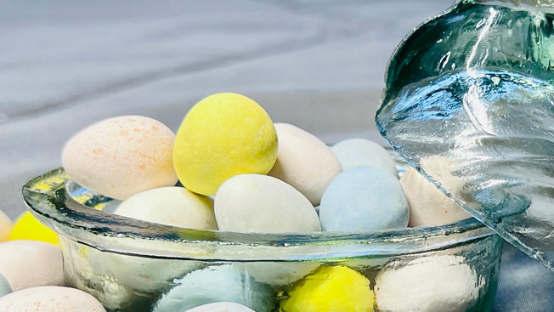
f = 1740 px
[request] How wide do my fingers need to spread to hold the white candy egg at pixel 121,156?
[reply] 16 mm
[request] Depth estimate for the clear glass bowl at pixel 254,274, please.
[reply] About 326 mm.
